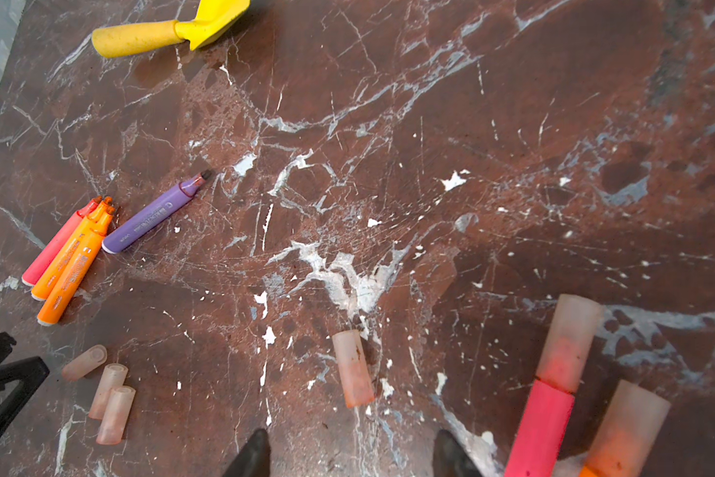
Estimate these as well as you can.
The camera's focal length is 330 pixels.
How far does the hand have to reach forward to get level with the lone cap? Tell me briefly.

6.8 centimeters or so.

what sideways move puts the gripper in line with the lone cap? Tell me briefly.

Estimate: 0.5 centimeters to the right.

